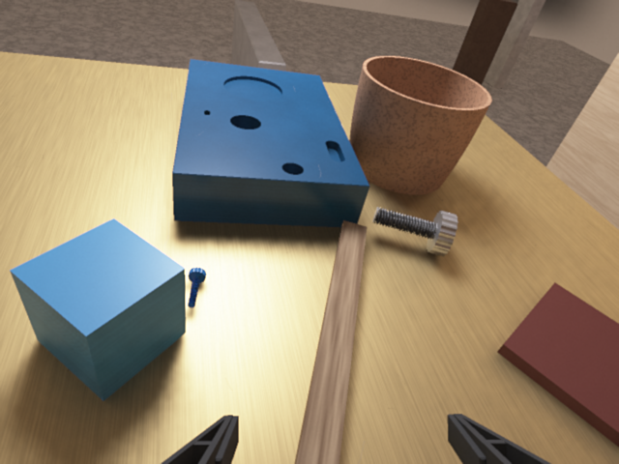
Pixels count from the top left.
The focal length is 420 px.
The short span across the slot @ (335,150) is 1.0 cm.
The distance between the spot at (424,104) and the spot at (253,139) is 11.6 cm.
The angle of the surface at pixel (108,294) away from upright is 90 degrees.
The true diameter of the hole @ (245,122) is 2.2 cm.
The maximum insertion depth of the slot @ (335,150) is 0.6 cm.
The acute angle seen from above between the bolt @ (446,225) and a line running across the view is 12 degrees.
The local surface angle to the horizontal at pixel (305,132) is 0 degrees.
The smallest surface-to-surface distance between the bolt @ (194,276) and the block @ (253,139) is 4.8 cm.
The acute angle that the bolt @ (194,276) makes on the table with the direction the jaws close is 87 degrees.
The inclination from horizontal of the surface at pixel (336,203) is 90 degrees.
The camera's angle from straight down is 51 degrees.
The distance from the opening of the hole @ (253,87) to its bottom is 0.3 cm.
